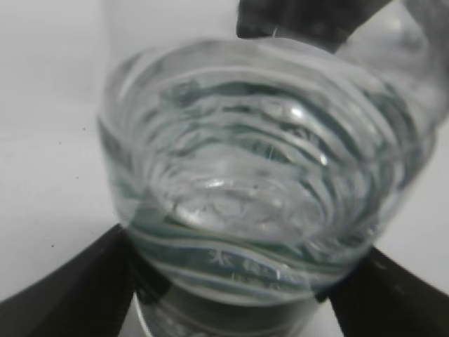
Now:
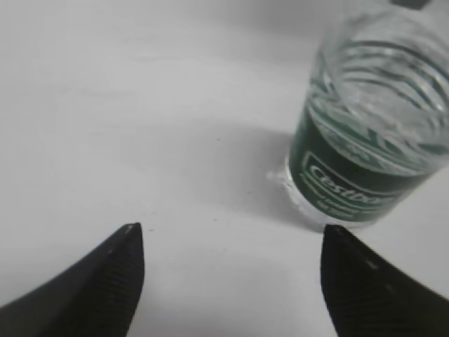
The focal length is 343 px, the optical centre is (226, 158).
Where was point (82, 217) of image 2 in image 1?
out of view
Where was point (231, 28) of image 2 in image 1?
[81, 104]
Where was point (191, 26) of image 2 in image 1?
[26, 102]
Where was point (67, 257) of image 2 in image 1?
out of view
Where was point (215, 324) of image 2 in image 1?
out of view
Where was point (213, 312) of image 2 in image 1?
out of view
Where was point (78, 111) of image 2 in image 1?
out of view
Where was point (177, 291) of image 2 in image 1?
out of view
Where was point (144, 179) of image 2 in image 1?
out of view
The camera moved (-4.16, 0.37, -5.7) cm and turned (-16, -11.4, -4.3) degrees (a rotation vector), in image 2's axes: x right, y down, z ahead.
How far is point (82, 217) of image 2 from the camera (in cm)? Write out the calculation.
Match in image 1: out of view, so can't triangulate
Depth: about 17.8 cm
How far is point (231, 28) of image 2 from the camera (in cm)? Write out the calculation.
Match in image 1: (81, 104)
Lens distortion: small
Without the rotation = (81, 104) rotated by (16, 11.4, 4.3) degrees = (155, -4)
Parallax in x = 155 - 231 = -76 px
Pixels from centre = 155 - 226 = -71 px
Depth = (focal length * move right - pixels from centre * move ahead) / parallax = (343 * (-4.16) - (-71) * (-5.7)) / (-76) = (-1426.88 - 404.7) / (-76) = -1831.58 / (-76) = 24.1 cm
